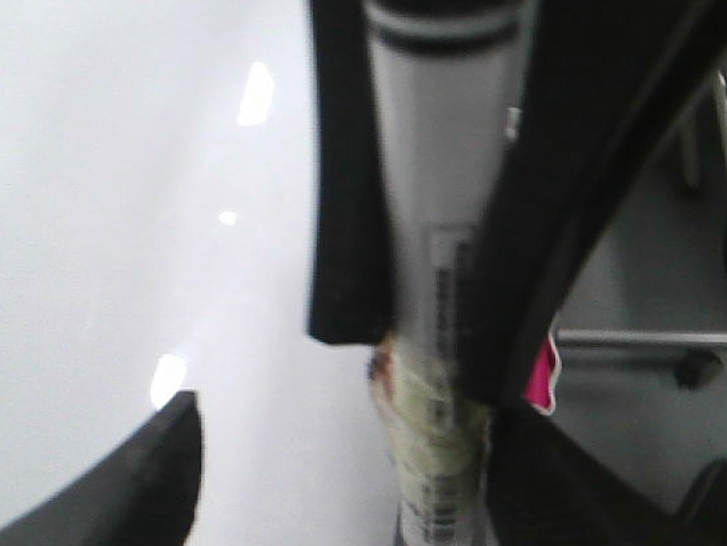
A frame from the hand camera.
Give an estimate of the distance between the spot at column 328, row 52 and the spot at column 484, row 192. Answer in mm. Use a full sentence.
Answer:
The estimated distance from the spot at column 484, row 192 to the spot at column 328, row 52 is 24 millimeters.
Measure how far the spot at column 484, row 40 and the spot at column 509, row 277 are from each other. Answer in mm. Use a full sentence.
Answer:
A straight line from the spot at column 484, row 40 to the spot at column 509, row 277 would be 28 millimeters long.
the depth at the spot at column 484, row 40 (mm)? Use a full sentence.
Answer:
The distance between the lens and the spot at column 484, row 40 is 65 millimeters.
delta depth the spot at column 107, row 148 vs the spot at column 491, row 243 (mm)? Use a full sentence.
Answer:
The depth offset of the spot at column 107, row 148 relative to the spot at column 491, row 243 is 197 millimeters.
Which one is deeper in the image, the spot at column 484, row 192 or the spot at column 45, row 333? Use a full sentence.
Answer:
Of the spot at column 45, row 333 and the spot at column 484, row 192, the more remote from the camera is the spot at column 45, row 333.
